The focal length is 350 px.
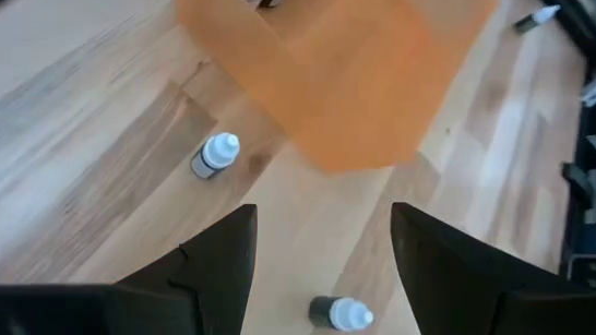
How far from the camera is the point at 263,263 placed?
0.22 metres

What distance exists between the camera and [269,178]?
24.1 cm

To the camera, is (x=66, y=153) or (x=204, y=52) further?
(x=204, y=52)

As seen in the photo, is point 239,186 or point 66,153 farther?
point 239,186

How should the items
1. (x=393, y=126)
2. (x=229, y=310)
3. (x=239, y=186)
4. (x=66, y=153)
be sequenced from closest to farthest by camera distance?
(x=229, y=310)
(x=66, y=153)
(x=239, y=186)
(x=393, y=126)

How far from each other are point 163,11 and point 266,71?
86 millimetres

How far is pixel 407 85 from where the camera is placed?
1.112ft

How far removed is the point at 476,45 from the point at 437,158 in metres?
0.19

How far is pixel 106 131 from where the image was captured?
0.20 m

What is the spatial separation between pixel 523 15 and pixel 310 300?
1.753 ft

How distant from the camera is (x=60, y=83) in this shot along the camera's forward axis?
19.2cm

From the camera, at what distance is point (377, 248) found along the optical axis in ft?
0.89

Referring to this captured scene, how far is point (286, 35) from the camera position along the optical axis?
281 mm

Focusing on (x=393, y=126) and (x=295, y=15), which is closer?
(x=295, y=15)

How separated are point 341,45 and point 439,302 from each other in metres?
0.27

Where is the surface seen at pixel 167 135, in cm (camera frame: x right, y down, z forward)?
(-7.9, -1.9, 21.4)

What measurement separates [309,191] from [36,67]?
7.05 inches

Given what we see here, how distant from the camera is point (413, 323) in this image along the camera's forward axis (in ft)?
0.88

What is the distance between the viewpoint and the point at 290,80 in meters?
0.21

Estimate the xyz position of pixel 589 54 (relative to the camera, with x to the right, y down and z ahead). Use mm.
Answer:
(491, -191, 588)

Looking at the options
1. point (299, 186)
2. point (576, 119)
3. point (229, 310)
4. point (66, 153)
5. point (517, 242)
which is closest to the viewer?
point (229, 310)

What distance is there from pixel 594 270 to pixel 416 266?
38.6 cm

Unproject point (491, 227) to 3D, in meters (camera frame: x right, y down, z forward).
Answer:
(0.189, 0.058, 0.346)
